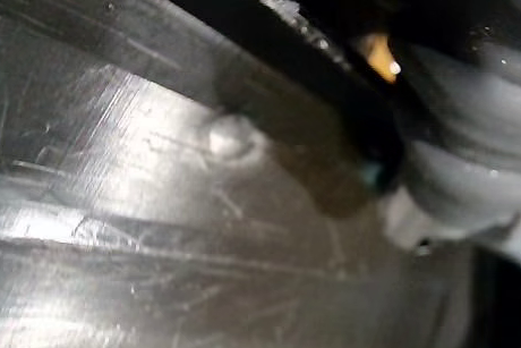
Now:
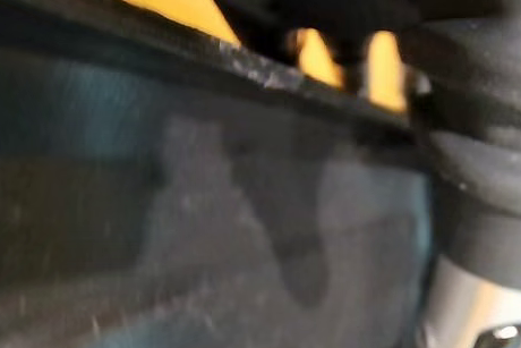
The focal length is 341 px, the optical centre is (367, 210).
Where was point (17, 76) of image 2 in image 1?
out of view
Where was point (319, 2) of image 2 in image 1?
moved
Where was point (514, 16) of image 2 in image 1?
on the gripper
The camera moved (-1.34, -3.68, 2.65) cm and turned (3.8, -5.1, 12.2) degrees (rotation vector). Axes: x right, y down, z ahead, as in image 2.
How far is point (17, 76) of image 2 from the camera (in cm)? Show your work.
Same point in image 1: out of view, so can't triangulate
Estimated depth ≈ 7.0 cm
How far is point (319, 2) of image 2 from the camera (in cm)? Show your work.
Same point in image 1: it moved, so can't triangulate
Estimated depth ≈ 7.5 cm
